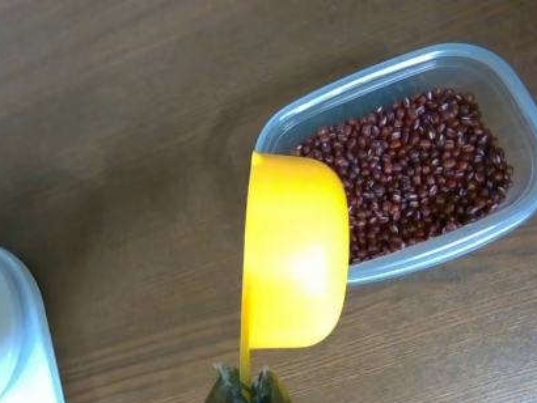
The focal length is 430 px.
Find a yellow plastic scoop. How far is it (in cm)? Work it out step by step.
Position in the image: (297, 208)
Opposite edges: (291, 347), (301, 158)
Apparent size = sqrt((301 - 291)^2 + (347 - 158)^2) = 189 px
Physical size ≈ 4.9 cm
Distance = focal length * physical size / apparent size = 430 * 4.9 / 189 = 11.1 cm
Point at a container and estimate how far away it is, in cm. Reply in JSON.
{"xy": [462, 67], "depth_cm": 25.2}
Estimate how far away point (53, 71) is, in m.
0.40
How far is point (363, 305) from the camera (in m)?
0.30
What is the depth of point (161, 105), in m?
0.37
